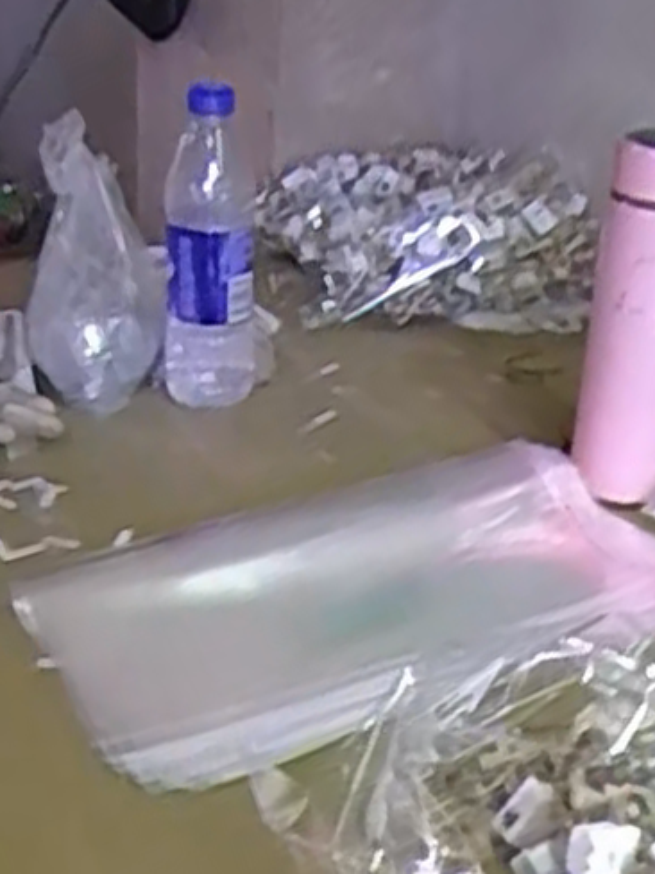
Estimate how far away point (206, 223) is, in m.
0.89
